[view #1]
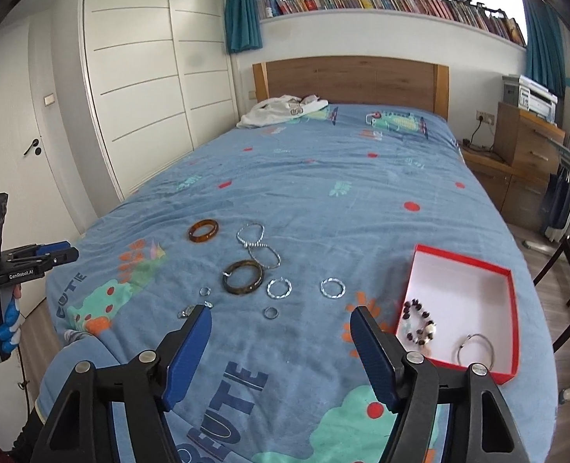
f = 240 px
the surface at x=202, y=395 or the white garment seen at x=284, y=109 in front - the surface at x=202, y=395
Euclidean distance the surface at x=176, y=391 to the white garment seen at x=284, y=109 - 1.640 metres
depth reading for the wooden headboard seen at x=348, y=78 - 1.500 metres
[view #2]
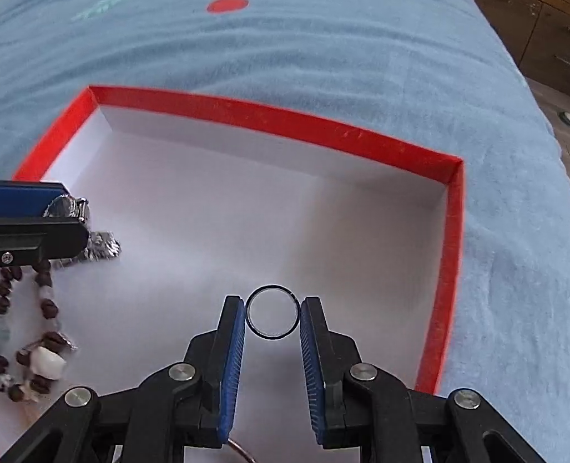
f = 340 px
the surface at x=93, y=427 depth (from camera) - 0.059 metres
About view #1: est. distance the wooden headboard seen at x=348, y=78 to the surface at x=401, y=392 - 1.938 metres
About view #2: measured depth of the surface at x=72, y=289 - 0.146 metres
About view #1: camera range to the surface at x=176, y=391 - 0.062 metres
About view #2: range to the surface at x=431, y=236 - 0.149 metres
